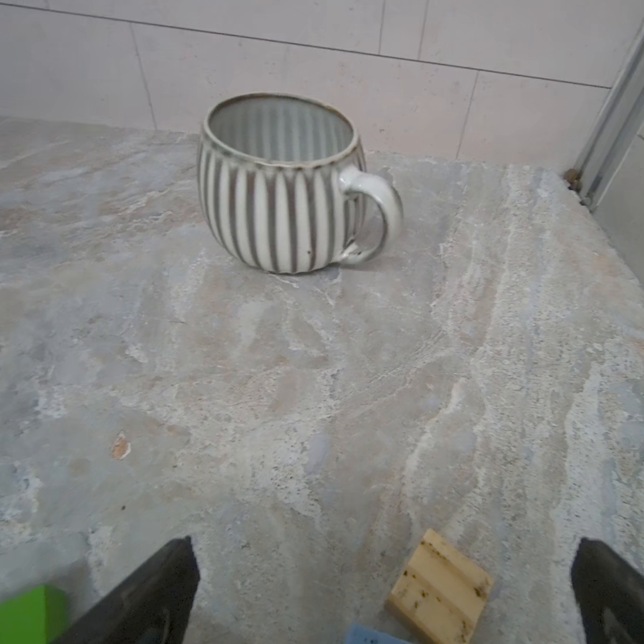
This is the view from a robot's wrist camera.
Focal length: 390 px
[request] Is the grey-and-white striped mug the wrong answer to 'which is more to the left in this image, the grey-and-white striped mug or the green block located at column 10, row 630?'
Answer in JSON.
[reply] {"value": "yes"}
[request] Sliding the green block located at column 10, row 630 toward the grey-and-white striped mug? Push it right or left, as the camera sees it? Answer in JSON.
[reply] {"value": "right"}
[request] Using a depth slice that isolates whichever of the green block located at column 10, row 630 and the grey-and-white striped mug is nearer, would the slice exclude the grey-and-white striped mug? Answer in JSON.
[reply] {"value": "yes"}
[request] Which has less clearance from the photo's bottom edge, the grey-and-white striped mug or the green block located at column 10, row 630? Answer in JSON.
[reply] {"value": "the green block"}
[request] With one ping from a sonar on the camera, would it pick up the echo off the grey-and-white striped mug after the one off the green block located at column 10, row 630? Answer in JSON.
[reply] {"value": "yes"}
